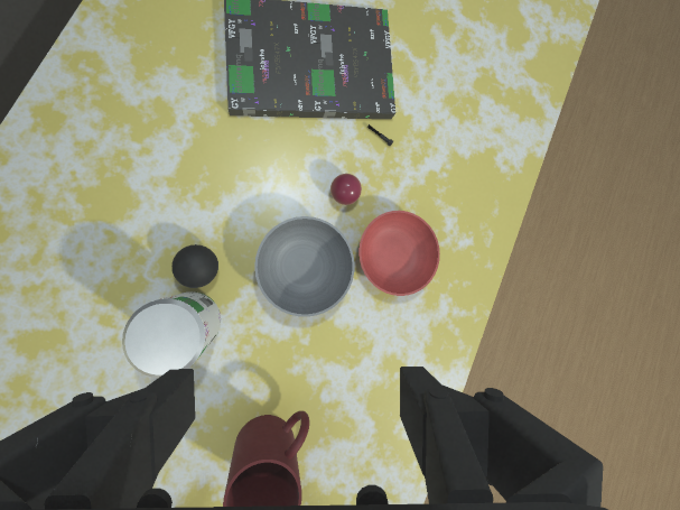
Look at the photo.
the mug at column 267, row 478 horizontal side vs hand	left
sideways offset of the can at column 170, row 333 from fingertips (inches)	left by 5
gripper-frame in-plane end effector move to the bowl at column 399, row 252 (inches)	right by 5, then up by 0
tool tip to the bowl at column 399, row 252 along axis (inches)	14
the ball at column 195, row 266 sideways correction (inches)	left by 5
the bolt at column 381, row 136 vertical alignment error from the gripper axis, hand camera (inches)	up by 7
